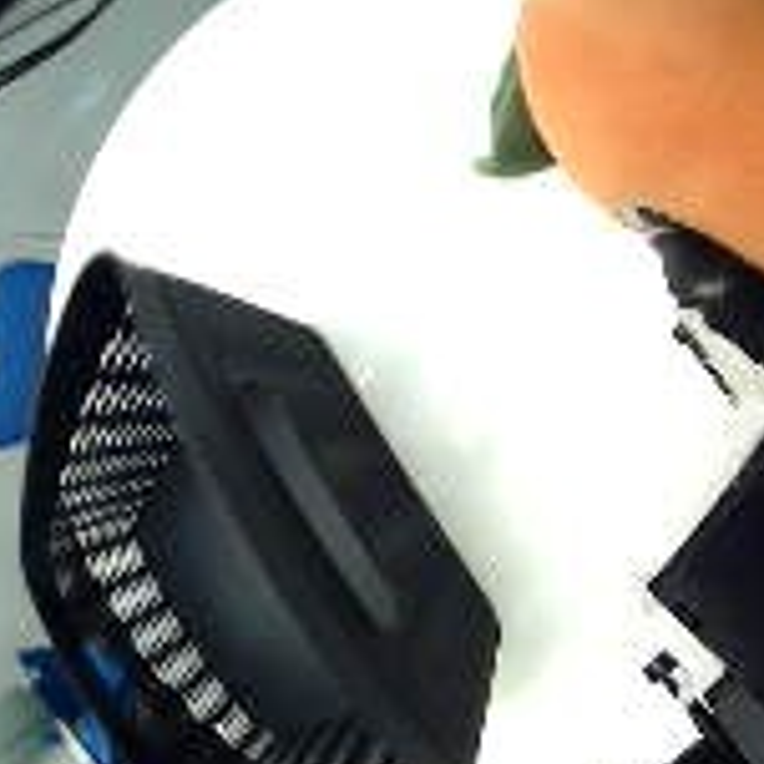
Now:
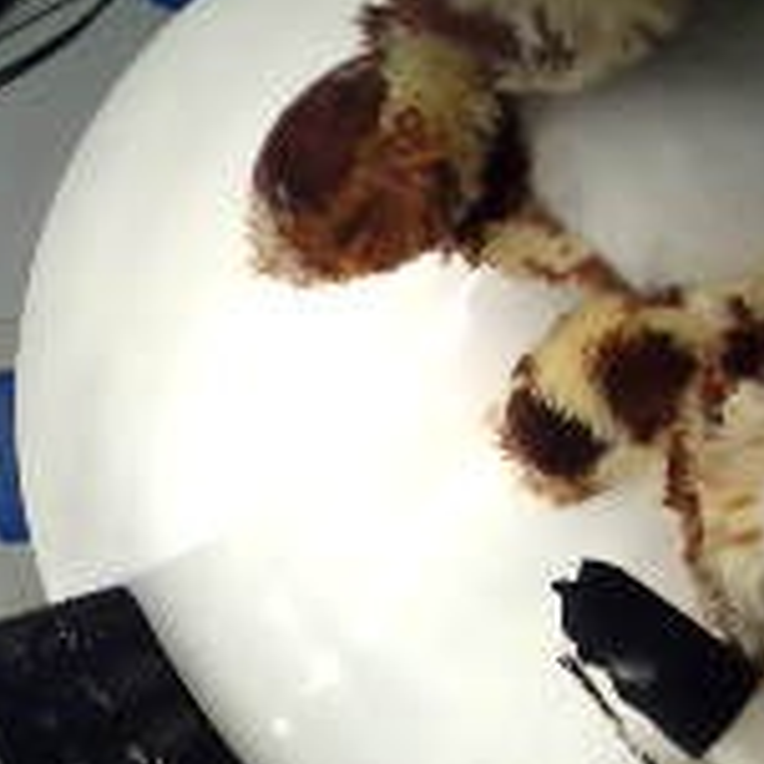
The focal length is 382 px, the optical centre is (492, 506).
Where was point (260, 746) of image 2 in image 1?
[473, 457]
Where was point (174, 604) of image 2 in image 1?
[399, 311]
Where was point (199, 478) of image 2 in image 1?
[503, 187]
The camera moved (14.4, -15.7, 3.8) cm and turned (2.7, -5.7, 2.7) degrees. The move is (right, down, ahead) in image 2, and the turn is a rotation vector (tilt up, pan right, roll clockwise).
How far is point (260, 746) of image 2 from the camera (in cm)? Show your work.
Match in image 1: (473, 457)
Lens distortion: too large to triangulate
Estimated depth ≈ 17.7 cm
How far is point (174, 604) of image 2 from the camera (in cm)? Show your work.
Match in image 1: (399, 311)
Lens distortion: too large to triangulate
Estimated depth ≈ 17.4 cm
